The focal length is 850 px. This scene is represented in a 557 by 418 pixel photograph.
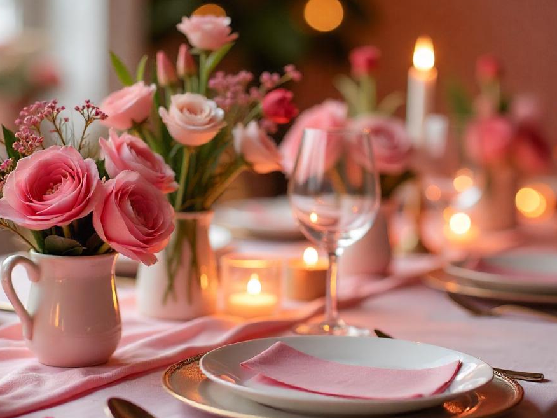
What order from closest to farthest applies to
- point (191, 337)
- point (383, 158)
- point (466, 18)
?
point (191, 337) → point (383, 158) → point (466, 18)

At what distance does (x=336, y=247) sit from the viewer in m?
1.05

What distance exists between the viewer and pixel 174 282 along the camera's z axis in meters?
1.10

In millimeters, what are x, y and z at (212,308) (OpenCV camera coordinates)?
(-88, 133, 1131)

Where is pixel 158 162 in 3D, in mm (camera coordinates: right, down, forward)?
(-128, -50, 908)

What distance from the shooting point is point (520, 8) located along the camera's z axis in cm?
400

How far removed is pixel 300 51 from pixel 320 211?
2.92m

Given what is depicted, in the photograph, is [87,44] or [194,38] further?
[87,44]

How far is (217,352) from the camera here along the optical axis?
82 cm

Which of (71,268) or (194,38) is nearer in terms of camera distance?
(71,268)

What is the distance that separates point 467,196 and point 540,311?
0.73 m

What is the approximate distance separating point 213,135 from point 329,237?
19cm

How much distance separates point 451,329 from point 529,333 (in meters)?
0.10

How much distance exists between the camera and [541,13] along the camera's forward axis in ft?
13.0

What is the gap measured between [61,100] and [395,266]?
2317 millimetres

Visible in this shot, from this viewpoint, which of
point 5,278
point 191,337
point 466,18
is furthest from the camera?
point 466,18

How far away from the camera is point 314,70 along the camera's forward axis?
14.6 feet

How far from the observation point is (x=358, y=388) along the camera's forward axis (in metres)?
0.76

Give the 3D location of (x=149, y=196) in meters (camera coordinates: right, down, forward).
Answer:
(-0.13, -0.01, 0.86)

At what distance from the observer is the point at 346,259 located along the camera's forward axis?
4.81 ft

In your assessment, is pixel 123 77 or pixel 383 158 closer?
pixel 123 77

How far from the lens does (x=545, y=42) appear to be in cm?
396

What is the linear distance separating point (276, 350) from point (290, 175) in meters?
0.39
